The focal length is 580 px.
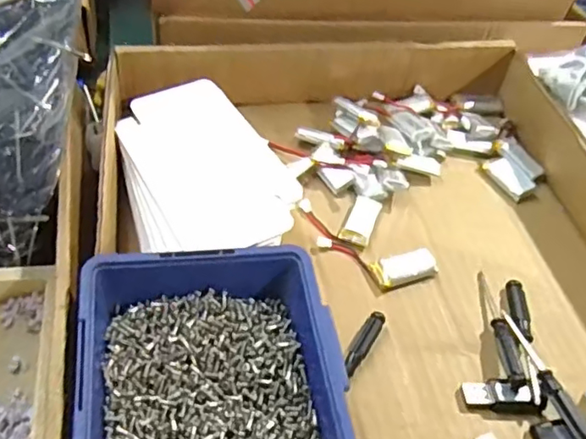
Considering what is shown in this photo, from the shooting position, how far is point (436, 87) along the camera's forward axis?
20.79 inches

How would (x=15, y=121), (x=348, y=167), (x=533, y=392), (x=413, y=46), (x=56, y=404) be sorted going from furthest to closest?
1. (x=413, y=46)
2. (x=348, y=167)
3. (x=533, y=392)
4. (x=15, y=121)
5. (x=56, y=404)

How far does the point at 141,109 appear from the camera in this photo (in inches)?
16.91

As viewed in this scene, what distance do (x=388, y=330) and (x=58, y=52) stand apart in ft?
0.85

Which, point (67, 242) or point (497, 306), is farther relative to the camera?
point (497, 306)

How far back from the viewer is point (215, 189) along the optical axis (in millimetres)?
377

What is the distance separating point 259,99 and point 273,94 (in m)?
0.01

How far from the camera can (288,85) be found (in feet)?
1.64

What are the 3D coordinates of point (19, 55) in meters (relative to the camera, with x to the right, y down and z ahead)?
(-0.147, -0.088, 0.295)

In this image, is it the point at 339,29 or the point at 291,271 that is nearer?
the point at 291,271

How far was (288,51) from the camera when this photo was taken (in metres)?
0.48

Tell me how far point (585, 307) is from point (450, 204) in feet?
0.36

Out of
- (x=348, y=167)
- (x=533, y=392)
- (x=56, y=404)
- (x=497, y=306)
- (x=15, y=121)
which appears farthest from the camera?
(x=348, y=167)

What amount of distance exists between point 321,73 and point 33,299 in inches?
11.82

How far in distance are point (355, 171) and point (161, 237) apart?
16.7 centimetres

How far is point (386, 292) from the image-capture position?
386 millimetres

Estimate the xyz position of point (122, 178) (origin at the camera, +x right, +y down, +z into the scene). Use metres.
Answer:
(-0.122, -0.029, 0.399)

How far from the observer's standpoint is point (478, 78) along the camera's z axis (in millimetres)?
530

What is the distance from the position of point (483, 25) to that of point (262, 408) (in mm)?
407

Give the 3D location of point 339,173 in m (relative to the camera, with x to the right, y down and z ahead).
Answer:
(0.033, -0.034, 0.444)

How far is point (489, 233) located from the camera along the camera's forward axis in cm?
43.5

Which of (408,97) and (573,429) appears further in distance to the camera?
(408,97)

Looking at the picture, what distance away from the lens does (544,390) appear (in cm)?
34.4
